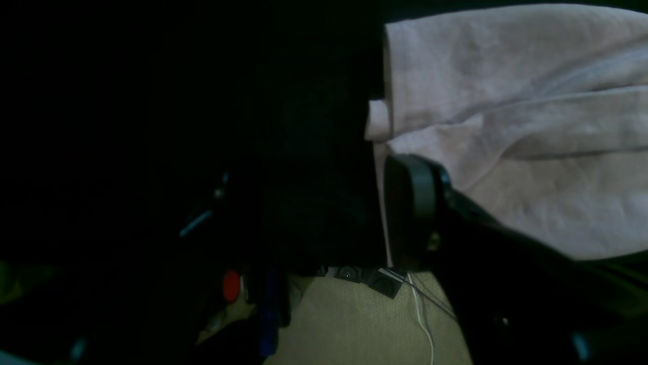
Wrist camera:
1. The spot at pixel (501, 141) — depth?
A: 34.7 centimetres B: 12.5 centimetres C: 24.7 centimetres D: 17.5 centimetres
D
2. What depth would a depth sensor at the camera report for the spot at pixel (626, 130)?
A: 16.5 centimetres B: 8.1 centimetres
A
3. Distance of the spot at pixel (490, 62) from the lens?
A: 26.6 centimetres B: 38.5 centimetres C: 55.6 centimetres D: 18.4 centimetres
D
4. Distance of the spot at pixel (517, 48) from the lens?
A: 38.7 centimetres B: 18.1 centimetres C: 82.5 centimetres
B
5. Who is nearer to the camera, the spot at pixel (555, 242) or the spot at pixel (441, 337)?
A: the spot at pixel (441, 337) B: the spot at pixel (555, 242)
B
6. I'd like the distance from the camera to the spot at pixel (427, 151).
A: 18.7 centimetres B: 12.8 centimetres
A
